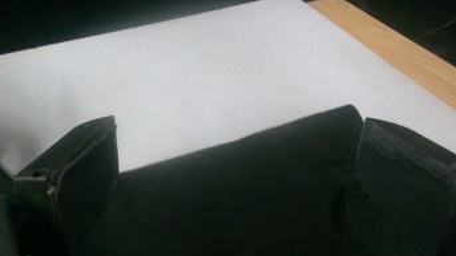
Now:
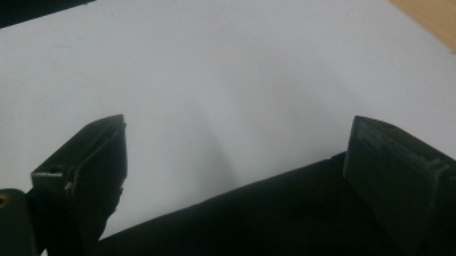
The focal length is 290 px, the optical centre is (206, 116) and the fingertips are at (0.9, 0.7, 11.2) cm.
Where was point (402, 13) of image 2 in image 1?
[360, 43]
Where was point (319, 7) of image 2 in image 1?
[305, 37]
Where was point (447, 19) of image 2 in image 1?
[390, 50]
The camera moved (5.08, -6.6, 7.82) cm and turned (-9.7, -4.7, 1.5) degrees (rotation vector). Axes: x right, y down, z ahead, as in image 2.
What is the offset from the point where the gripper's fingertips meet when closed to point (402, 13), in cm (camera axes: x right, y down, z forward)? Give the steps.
Same point in image 1: (360, 43)
Lens distortion: small
With the camera's turn undone = (360, 43) rotated by (9.7, 4.7, -1.5) degrees = (400, -22)
Disparity in y = -22 - 13 = -35 px
Pixels from centre = -22 - 116 = -138 px
Depth = (focal length * move down - pixels from centre * move ahead) / disparity = (290 * (-6.6) - (-138) * 7.82) / (-35) = (-1914 - (-1079.16)) / (-35) = -834.84 / (-35) = 23.9 cm
Right of the camera = (x - centre x) * depth / focal length = (402 - 206) * 23.9 / 290 = 16.2 cm
Down from the camera = (y - centre y) * depth / focal length = (13 - 116) * 23.9 / 290 = -8.5 cm
Offset = (right, down, depth) - fingertips = (16.2, -8.5, 23.9) - (0.9, 0.7, 11.2) = (15.3, -9.2, 12.7) cm
Would the fingertips close on that exact spot? no
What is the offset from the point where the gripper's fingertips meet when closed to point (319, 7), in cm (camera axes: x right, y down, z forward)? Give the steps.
Same point in image 1: (305, 37)
Lens distortion: small
With the camera's turn undone = (305, 37) rotated by (9.7, 4.7, -1.5) degrees = (337, -26)
Disparity in y = -26 - 7 = -33 px
Pixels from centre = -26 - 116 = -142 px
Depth = (focal length * move down - pixels from centre * move ahead) / disparity = (290 * (-6.6) - (-142) * 7.82) / (-33) = (-1914 - (-1110.44)) / (-33) = -803.56 / (-33) = 24.4 cm
Right of the camera = (x - centre x) * depth / focal length = (319 - 206) * 24.4 / 290 = 9.5 cm
Down from the camera = (y - centre y) * depth / focal length = (7 - 116) * 24.4 / 290 = -9.2 cm
Offset = (right, down, depth) - fingertips = (9.5, -9.2, 24.4) - (0.9, 0.7, 11.2) = (8.6, -9.9, 13.2) cm
Would the fingertips close on that exact spot? no
